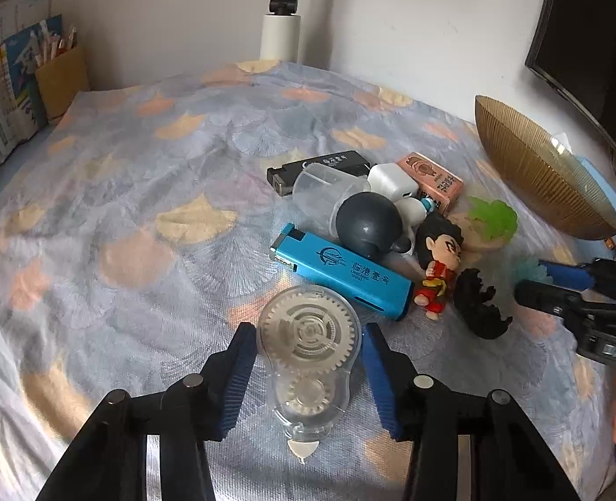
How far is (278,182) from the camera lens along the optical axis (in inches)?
7.18

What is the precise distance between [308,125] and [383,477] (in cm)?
27.9

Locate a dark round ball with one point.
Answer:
[369,225]

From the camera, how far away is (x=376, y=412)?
0.11 metres

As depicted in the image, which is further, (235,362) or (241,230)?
(241,230)

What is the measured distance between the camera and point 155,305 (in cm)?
12.5

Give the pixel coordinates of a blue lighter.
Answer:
(345, 274)

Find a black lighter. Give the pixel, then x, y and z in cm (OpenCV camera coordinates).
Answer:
(323, 166), at (1.0, -5.5, 17.0)

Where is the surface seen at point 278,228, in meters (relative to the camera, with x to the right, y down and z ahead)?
(-0.018, -0.014, 0.169)

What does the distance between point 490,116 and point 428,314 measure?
22.9 cm

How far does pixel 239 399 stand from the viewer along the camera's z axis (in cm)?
8.3

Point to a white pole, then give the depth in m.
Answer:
[282,31], 0.240 m

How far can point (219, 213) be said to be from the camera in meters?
0.17

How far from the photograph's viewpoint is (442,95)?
36.2 cm

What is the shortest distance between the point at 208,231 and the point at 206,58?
1.124ft

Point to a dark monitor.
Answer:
(596,53)

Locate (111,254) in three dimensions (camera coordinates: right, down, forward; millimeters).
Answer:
(-124, 2, 138)

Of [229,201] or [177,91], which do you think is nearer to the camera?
[229,201]

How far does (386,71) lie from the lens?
1.132ft

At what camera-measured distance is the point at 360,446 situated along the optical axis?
9.6 centimetres

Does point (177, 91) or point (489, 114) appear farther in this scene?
point (177, 91)

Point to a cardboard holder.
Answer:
(61,80)

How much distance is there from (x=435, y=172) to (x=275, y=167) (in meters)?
0.13
